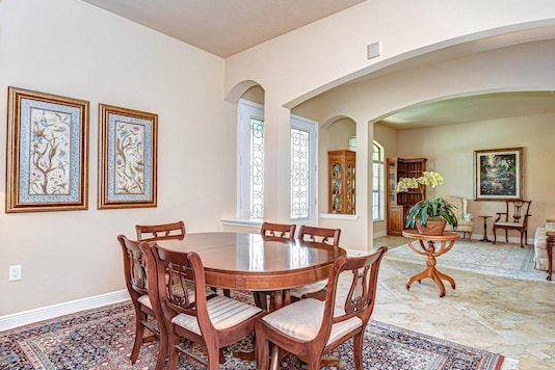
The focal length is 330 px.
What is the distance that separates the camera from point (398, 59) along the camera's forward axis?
2.97 metres

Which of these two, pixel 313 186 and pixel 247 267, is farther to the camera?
pixel 313 186

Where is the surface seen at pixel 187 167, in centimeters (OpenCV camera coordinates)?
(-111, -22, 420)

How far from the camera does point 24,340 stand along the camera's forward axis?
2.70 metres

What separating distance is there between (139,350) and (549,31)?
4.83 meters

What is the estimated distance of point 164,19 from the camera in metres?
3.55

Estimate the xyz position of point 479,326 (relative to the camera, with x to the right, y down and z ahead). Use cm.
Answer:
(176, 123, 282)

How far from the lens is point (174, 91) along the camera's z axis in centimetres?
405

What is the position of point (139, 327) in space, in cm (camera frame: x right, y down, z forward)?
(-92, 96, 232)

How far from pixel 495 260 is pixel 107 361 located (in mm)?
5722

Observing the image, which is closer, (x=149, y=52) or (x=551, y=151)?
(x=149, y=52)

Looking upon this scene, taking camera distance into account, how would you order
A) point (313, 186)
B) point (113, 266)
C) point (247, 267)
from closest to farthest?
point (247, 267) → point (113, 266) → point (313, 186)

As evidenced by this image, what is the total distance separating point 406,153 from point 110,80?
25.2ft

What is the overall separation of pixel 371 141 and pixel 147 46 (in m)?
3.61

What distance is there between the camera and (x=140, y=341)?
232 centimetres

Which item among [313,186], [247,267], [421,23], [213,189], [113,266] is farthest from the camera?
[313,186]

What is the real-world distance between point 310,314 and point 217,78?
3.60 m

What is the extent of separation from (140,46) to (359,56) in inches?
94.9

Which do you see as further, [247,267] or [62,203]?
[62,203]

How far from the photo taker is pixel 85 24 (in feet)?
10.9

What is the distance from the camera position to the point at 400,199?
28.5 feet

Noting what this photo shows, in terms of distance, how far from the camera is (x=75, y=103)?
324 centimetres

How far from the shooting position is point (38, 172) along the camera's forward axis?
3042mm
